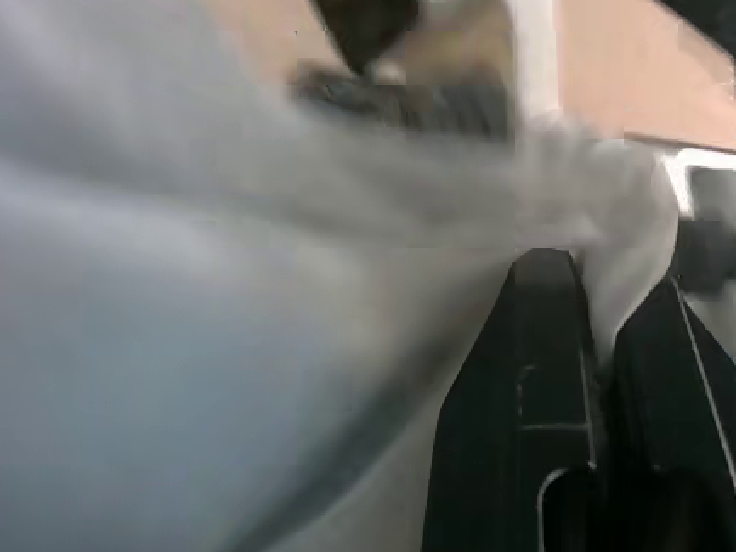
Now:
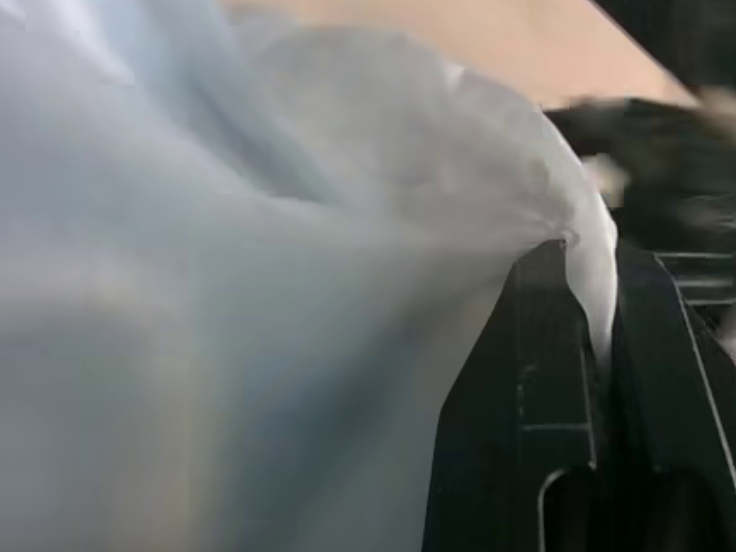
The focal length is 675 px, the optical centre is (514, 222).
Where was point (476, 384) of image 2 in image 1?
on the gripper
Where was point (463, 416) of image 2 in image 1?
on the gripper
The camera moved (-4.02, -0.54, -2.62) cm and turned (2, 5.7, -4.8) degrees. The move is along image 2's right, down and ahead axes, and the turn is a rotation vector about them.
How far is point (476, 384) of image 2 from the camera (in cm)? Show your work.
Same point in image 1: it moves with the camera, so can't triangulate
Estimated depth ≈ 6.5 cm
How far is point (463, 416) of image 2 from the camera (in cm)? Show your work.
Same point in image 1: it moves with the camera, so can't triangulate
Estimated depth ≈ 6.2 cm
